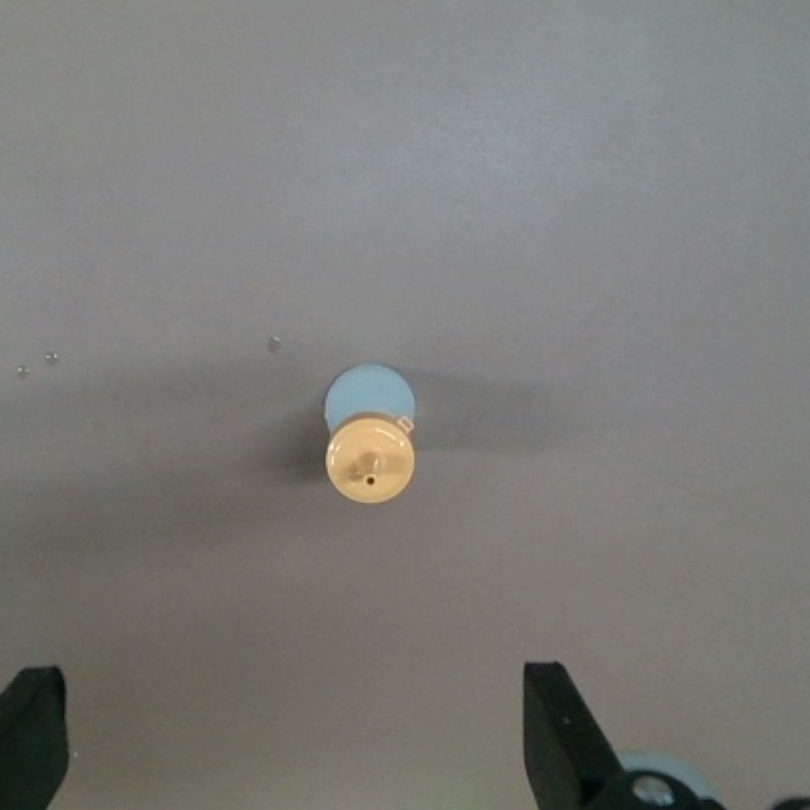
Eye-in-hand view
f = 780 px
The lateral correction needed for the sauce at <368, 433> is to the right.
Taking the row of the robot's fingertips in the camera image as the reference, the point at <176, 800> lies below it.
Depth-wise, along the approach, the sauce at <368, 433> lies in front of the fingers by 29.0 centimeters.
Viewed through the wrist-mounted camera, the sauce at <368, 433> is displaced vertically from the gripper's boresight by 0.2 centimeters up.
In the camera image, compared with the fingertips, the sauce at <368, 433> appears higher.
